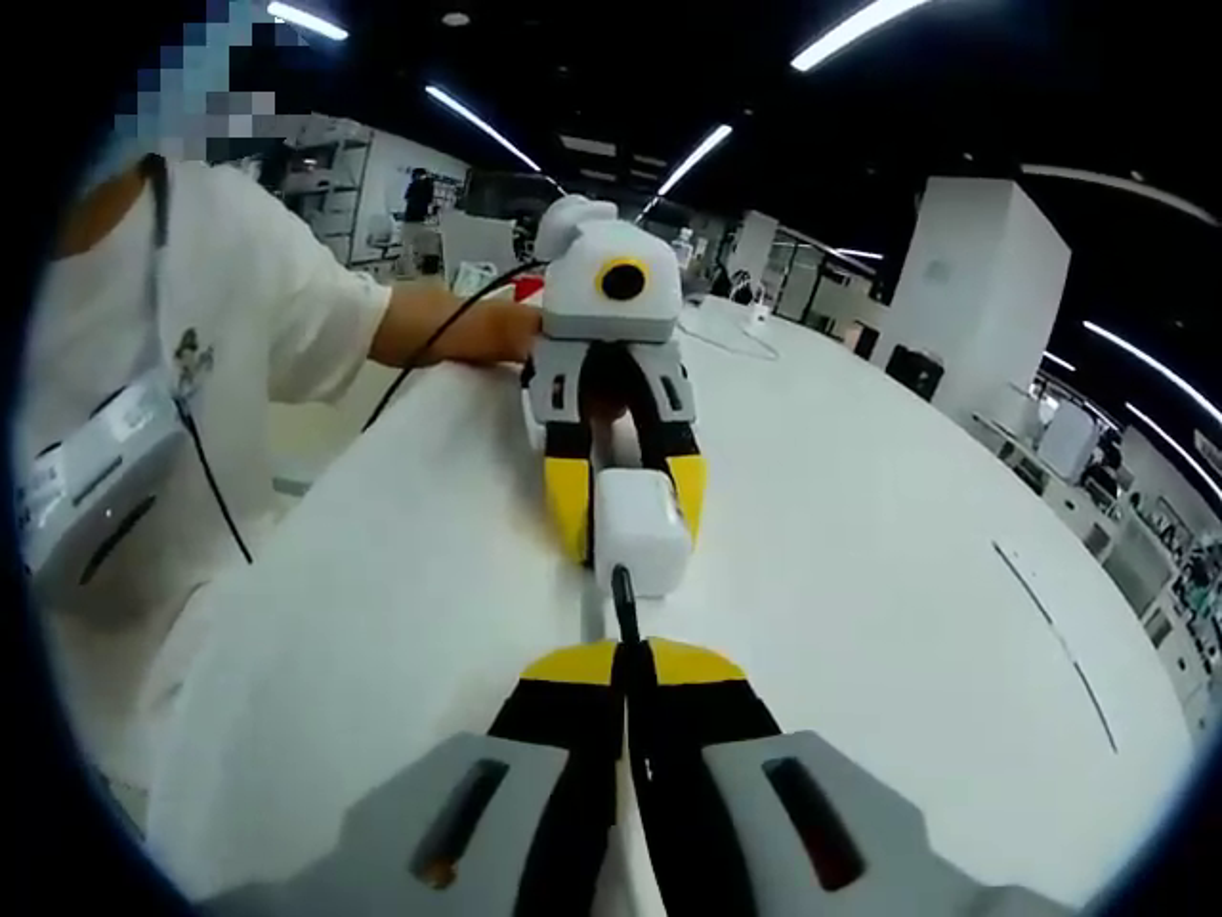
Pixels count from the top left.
The real-world length of the adapter located at (642,532) comes to approximately 2 in.
